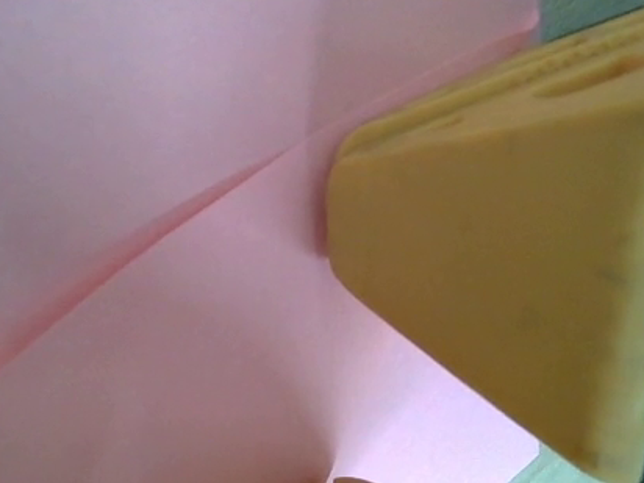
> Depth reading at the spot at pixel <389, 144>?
6.6 cm
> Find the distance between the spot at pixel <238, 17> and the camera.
6.2 cm
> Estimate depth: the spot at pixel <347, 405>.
9.2 cm
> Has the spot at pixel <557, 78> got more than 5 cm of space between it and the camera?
yes
